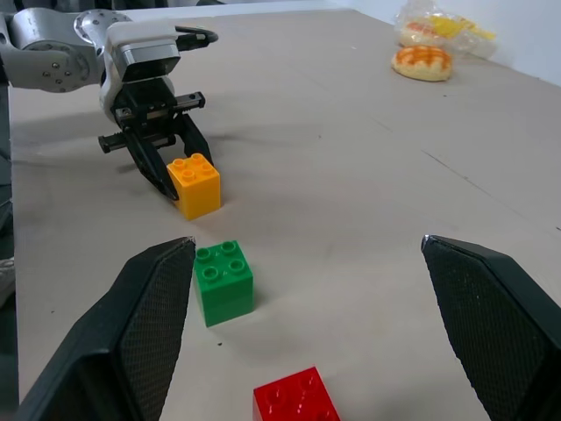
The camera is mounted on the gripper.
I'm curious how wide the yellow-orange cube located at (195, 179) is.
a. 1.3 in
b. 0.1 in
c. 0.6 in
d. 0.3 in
a
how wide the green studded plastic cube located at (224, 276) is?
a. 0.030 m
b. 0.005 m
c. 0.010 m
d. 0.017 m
a
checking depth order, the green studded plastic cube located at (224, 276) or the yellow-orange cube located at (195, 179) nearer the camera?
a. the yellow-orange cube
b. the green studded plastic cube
b
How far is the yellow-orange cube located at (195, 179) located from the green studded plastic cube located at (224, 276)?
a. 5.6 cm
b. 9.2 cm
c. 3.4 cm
b
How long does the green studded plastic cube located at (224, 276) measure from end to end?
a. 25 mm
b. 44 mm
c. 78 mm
b
